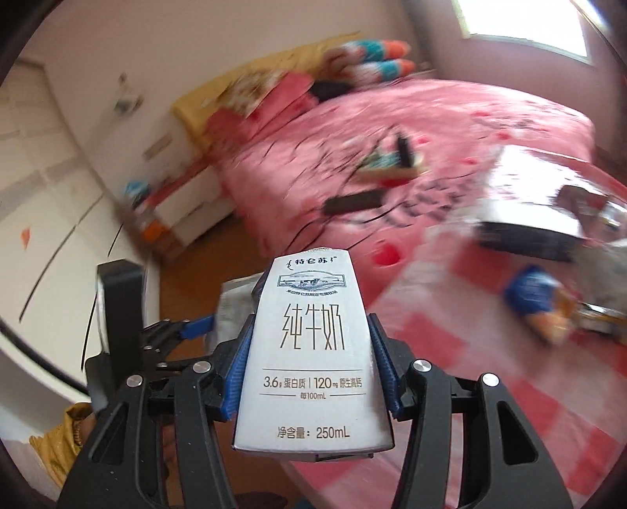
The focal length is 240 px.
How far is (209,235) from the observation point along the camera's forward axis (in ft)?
5.62

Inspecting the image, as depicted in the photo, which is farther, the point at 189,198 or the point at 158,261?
the point at 158,261

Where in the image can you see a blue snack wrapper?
(529, 290)

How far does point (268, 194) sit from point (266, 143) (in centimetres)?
63.1

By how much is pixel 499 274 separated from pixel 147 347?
0.30m

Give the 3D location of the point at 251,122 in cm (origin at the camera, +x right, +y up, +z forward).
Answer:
(-37.9, 80.9, 122.9)

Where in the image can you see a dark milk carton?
(529, 231)

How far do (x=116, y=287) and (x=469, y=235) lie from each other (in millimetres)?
318

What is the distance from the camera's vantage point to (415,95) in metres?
1.05

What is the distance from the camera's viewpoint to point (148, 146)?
4.660 ft

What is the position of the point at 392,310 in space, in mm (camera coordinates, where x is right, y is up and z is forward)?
(71, -47, 212)

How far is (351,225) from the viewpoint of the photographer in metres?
0.46

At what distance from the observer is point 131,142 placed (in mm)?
1328

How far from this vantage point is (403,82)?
4.863 ft

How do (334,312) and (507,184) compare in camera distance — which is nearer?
(334,312)

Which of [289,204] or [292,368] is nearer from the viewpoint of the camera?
[292,368]

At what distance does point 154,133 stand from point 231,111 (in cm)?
76.0

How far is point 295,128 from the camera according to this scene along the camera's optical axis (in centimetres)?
122.4

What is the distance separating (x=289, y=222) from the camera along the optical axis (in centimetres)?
59.1
